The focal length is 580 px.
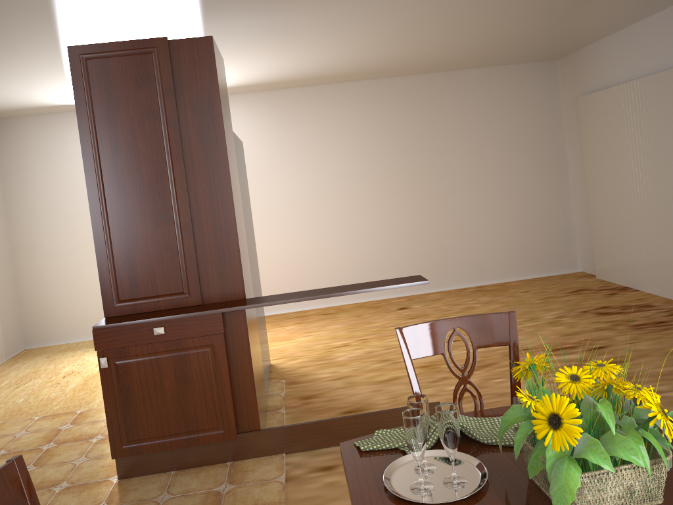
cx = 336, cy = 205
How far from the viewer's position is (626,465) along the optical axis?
94cm

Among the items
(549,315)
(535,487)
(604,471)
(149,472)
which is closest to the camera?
(604,471)

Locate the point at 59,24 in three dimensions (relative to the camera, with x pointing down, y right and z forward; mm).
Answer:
(-1042, -1593, 3342)

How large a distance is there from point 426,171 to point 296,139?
1.50 m

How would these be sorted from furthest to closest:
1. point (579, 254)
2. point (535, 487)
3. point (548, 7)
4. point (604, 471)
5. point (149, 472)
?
point (579, 254)
point (548, 7)
point (149, 472)
point (535, 487)
point (604, 471)

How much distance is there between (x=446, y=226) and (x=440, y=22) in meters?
2.82

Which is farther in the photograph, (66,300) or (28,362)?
(66,300)

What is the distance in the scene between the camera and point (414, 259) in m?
6.58

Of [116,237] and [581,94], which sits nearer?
[116,237]

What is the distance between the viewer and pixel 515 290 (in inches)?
242

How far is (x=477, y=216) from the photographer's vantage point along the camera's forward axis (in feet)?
21.7

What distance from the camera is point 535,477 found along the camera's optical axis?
107 centimetres

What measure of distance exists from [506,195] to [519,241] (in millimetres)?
553

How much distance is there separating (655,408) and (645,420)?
11 cm

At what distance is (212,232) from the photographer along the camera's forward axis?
306 centimetres

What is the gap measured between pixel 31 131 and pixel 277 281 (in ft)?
10.0

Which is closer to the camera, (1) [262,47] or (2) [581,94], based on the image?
(1) [262,47]

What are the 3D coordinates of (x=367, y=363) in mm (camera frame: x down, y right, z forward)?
(1169, 226, 4303)

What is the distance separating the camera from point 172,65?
9.89ft

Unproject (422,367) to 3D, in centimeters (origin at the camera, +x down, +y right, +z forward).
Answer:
(113, 60, 407)

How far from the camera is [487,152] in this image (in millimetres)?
6619

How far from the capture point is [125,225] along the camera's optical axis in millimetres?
2995

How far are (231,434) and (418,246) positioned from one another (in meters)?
4.01
